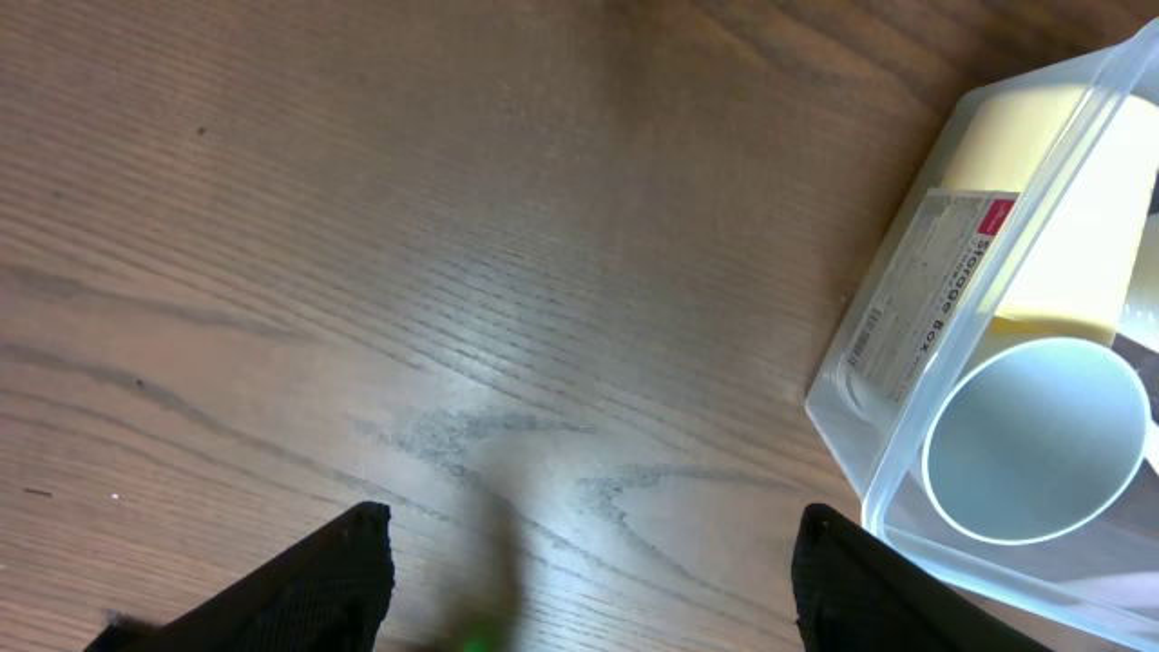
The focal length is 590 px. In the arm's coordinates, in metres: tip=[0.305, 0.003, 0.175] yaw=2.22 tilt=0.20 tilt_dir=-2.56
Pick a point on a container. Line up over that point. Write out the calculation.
Container: at (1060, 576)
Going straight down, the gripper lands at: (577, 297)
Error right in the image ≈ 0.184 m
Error up in the image ≈ -0.090 m
Image right, in the arm's axes = (cos(yaw), sin(yaw)) = (cos(2.22), sin(2.22)) = (-0.605, 0.797)
Image up, in the arm's axes = (-sin(yaw), cos(yaw)) = (-0.797, -0.605)
Move = error right × image right + error up × image up = 0.184 × (-0.605, 0.797) + (-0.090) × (-0.797, -0.605) = (-0.040, 0.201) m
Goal = tip + move = (0.305, 0.003) + (-0.040, 0.201) = (0.265, 0.204) m
Distance to move = √((-0.040)² + 0.201²) = 0.205 m
Lined up to begin with (within 0.02 m)? 0.205 ≥ 0.02, so no
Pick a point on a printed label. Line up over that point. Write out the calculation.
Printed label: at (960, 218)
Going straight down, the gripper lands at: (577, 297)
Error right in the image ≈ 0.138 m
Error up in the image ≈ 0.042 m
Image right, in the arm's axes = (cos(yaw), sin(yaw)) = (cos(2.22), sin(2.22)) = (-0.605, 0.797)
Image up, in the arm's axes = (-sin(yaw), cos(yaw)) = (-0.797, -0.605)
Move = error right × image right + error up × image up = 0.138 × (-0.605, 0.797) + 0.042 × (-0.797, -0.605) = (-0.117, 0.085) m
Goal = tip + move = (0.305, 0.003) + (-0.117, 0.085) = (0.188, 0.088) m
Distance to move = √((-0.117)² + 0.085²) = 0.145 m
Lined up to begin with (within 0.02 m)? 0.145 ≥ 0.02, so no
